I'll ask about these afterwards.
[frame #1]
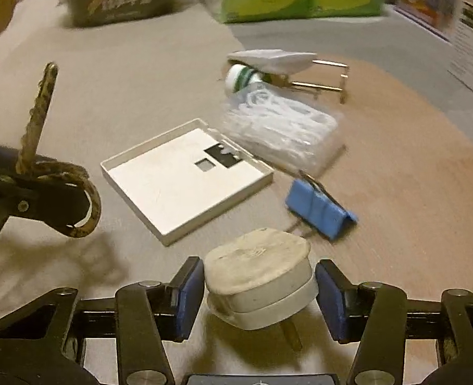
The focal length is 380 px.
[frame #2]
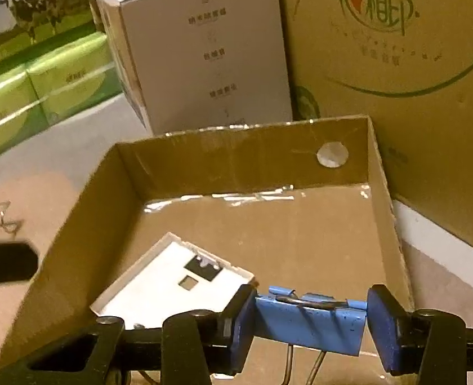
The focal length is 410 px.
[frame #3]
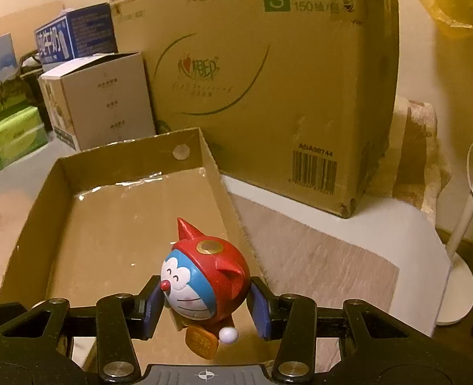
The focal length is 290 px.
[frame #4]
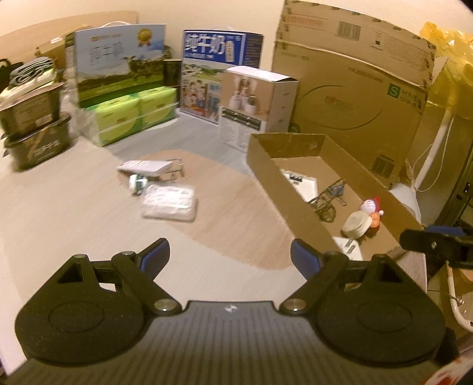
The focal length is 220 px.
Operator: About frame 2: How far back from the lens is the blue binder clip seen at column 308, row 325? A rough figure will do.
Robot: 0.12 metres
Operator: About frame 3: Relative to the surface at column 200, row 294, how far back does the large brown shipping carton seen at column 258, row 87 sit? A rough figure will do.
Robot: 0.21 metres
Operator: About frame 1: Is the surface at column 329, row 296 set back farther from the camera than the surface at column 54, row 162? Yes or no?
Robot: no
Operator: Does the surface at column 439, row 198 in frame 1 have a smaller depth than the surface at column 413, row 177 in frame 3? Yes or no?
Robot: yes
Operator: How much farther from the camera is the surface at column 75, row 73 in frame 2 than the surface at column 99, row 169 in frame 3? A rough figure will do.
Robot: 0.18 metres
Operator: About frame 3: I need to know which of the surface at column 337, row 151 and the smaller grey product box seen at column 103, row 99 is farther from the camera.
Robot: the smaller grey product box seen at column 103, row 99
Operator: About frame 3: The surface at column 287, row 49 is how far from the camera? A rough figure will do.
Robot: 0.27 metres
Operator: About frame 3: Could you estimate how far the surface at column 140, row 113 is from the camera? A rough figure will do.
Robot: 0.44 metres
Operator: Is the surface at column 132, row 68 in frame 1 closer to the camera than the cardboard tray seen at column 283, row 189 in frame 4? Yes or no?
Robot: no
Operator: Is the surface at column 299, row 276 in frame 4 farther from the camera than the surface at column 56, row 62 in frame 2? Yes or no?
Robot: no
